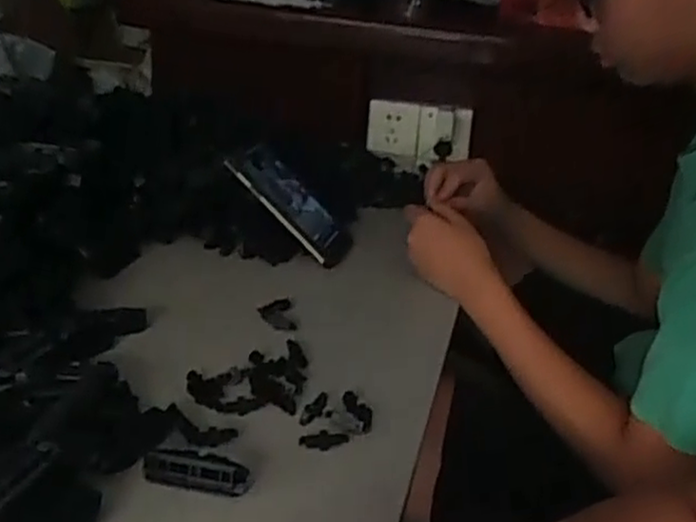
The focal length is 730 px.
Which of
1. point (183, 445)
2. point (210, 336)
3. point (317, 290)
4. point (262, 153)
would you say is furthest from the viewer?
point (262, 153)

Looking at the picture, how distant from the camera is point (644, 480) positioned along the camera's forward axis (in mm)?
587

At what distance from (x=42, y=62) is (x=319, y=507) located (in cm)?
251.9

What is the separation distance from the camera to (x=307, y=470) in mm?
508

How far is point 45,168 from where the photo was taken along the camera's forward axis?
700 millimetres

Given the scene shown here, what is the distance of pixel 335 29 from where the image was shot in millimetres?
1172

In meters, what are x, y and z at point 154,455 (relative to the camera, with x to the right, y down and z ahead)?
(-0.129, 0.129, 0.485)

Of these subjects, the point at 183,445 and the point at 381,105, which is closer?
the point at 183,445

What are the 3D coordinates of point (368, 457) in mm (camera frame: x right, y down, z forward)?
(15, 142, 529)

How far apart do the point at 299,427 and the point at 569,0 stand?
3.013ft

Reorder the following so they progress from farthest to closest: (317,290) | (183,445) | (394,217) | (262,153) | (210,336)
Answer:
(394,217), (262,153), (317,290), (210,336), (183,445)

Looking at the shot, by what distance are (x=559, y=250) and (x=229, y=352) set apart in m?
0.470

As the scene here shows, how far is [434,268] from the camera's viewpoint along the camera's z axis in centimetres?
72.5

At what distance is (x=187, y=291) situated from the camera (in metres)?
0.710

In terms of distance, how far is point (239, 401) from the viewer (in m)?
0.560

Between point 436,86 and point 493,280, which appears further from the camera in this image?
point 436,86

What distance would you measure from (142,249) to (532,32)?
71.8 cm

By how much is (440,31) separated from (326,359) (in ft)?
2.203

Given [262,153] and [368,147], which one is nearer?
[262,153]

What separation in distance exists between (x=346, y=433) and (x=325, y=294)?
20.9 cm

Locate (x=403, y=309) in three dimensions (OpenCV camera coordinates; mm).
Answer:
(53, 46, 695)

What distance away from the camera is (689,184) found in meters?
0.568

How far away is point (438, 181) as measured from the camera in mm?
811
